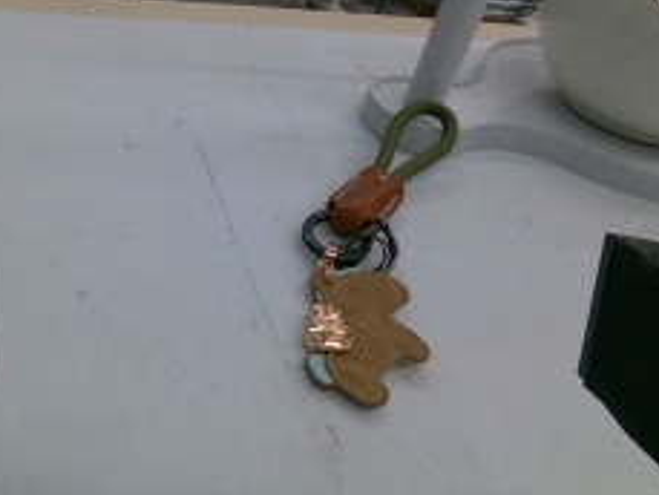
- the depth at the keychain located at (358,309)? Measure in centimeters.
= 22.7
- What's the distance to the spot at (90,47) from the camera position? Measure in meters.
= 0.326
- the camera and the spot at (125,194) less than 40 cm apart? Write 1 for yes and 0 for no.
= 1
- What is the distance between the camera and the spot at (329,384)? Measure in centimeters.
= 20.3
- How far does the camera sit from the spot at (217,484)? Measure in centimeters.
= 17.1
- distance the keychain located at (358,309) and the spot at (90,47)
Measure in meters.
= 0.218
